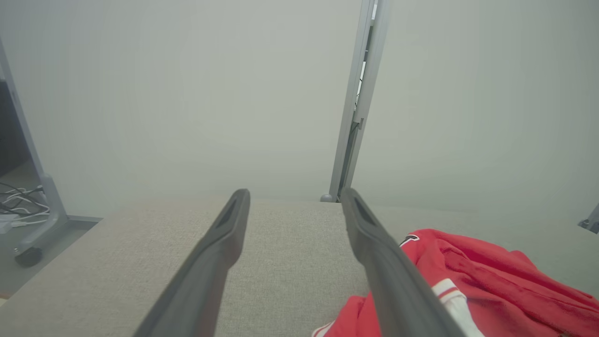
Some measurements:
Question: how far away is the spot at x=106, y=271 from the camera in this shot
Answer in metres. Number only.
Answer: 0.28

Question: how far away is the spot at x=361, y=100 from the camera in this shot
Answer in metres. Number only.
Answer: 0.66

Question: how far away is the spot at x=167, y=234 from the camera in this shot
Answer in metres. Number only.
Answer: 0.35

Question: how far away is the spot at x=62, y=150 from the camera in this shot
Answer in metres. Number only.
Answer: 0.70

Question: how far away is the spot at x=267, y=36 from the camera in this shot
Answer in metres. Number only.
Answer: 0.58

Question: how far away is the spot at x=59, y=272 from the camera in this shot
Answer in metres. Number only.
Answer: 0.27

